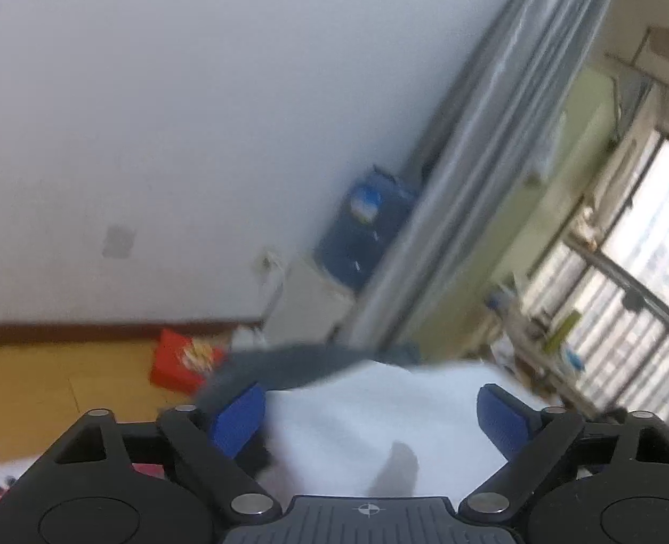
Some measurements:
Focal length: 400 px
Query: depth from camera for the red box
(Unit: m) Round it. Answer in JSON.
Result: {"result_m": 0.96}
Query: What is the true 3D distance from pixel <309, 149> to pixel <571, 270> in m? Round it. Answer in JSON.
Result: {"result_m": 2.35}
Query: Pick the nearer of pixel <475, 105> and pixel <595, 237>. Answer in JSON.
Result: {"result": "pixel <475, 105>"}
